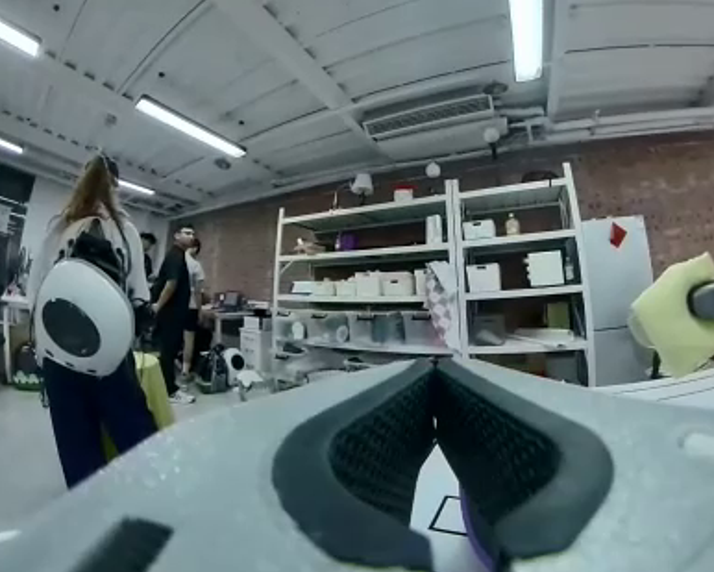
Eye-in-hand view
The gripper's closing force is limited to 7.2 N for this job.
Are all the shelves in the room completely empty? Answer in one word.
No
Measured from the camera, is the cloth seen at <679, 313> farther than the spot at <300, 167>? (yes/no)
no
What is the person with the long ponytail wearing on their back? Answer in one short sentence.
A white, rounded backpack with a dark oval panel is on the person's back.
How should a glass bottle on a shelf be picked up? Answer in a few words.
Gently, keeping it upright
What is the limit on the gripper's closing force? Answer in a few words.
7.2 N
